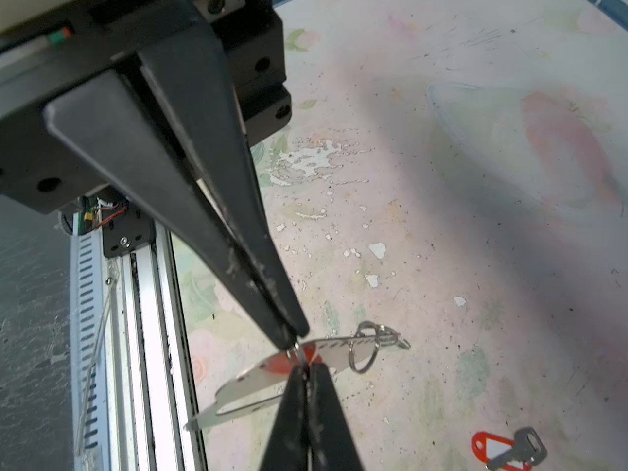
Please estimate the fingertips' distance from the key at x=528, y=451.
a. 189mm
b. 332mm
b.
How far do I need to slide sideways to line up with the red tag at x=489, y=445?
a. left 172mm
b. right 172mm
b.
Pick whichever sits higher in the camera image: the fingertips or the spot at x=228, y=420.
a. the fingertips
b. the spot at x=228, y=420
a.
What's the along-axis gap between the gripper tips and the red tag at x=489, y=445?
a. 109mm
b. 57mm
a.
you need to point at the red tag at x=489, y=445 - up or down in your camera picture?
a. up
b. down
b.
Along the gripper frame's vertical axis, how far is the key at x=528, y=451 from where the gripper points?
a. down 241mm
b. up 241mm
a.
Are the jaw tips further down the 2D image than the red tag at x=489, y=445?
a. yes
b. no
b.
